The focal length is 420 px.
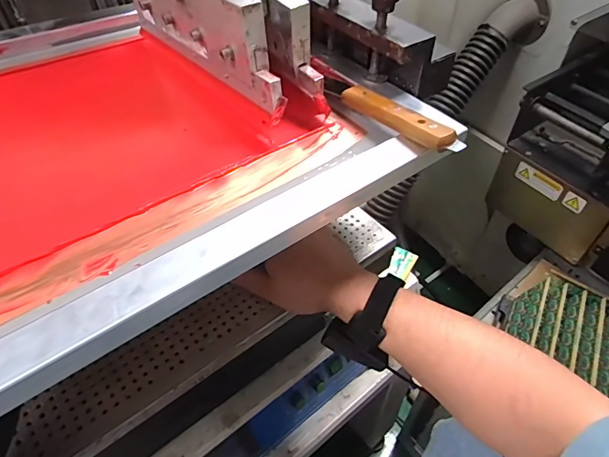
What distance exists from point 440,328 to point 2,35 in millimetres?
530

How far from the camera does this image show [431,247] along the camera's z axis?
1.51 metres

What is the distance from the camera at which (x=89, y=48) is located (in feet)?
1.60

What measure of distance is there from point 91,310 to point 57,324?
0.055ft

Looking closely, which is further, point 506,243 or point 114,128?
point 506,243

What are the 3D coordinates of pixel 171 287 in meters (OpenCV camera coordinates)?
(-0.074, 0.034, 0.246)

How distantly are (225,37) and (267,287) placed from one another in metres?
0.23

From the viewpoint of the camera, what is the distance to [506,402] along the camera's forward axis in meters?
0.33

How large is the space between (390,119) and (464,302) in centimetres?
132.8

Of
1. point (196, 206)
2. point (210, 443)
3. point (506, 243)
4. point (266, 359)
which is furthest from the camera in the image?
point (506, 243)

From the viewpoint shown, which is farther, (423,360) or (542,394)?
(423,360)

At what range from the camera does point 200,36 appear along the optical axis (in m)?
0.36

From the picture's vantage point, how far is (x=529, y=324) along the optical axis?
2.265ft

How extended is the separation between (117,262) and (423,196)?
1.27 metres

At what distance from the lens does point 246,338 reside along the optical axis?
416 mm

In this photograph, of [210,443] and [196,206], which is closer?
[196,206]

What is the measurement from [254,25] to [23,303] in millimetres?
233

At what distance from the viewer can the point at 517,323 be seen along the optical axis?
736mm

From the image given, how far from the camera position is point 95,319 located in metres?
0.23

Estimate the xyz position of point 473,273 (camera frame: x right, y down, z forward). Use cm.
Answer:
(57.2, 15.3, 137.0)

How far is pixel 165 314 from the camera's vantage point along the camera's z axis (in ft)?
1.43

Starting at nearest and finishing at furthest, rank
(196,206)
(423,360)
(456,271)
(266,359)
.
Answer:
1. (196,206)
2. (423,360)
3. (266,359)
4. (456,271)

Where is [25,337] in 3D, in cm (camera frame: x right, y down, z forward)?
(-14.1, 5.6, 22.9)
